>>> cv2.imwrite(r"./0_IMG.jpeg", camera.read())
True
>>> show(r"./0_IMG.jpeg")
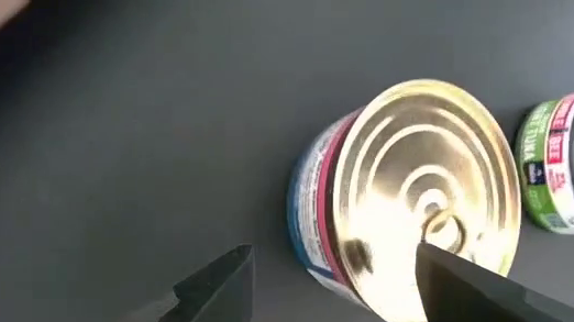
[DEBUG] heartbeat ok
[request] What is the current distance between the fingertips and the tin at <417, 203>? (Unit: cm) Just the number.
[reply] 3.6
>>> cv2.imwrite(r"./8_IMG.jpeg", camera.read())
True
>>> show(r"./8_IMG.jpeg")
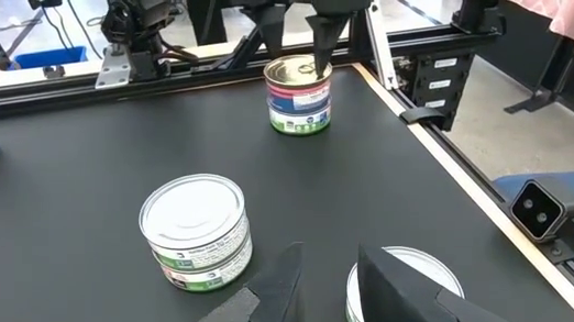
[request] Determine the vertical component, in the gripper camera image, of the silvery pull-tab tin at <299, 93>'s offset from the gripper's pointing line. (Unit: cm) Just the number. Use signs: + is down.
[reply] -3.0
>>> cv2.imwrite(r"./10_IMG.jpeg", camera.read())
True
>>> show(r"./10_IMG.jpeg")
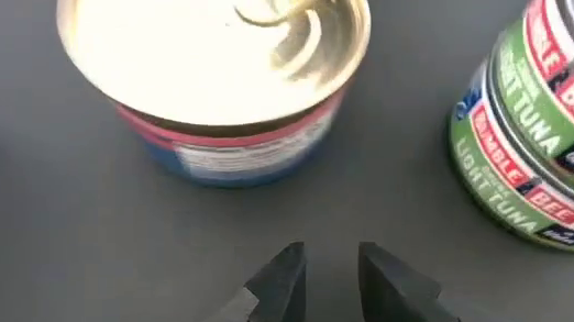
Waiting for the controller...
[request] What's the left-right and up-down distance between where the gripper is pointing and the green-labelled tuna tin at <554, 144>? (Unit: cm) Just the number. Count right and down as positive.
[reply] [5.8, -3.7]
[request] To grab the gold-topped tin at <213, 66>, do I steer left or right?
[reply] left
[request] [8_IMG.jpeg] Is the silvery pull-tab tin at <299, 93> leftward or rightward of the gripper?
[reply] left
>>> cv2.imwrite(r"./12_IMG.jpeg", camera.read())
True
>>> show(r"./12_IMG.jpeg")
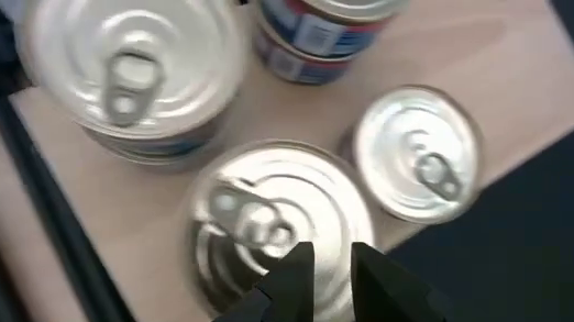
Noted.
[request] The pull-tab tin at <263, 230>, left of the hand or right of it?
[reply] left
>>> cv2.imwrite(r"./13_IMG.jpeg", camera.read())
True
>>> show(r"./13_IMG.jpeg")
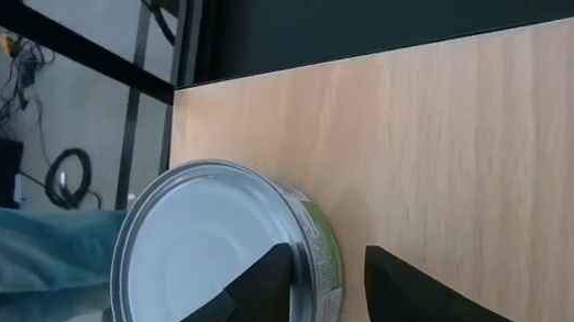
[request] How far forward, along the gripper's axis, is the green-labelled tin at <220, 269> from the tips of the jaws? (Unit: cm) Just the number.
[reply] 0.7
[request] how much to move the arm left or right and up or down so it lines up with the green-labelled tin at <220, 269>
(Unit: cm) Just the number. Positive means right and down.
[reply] [-3.6, 0.6]
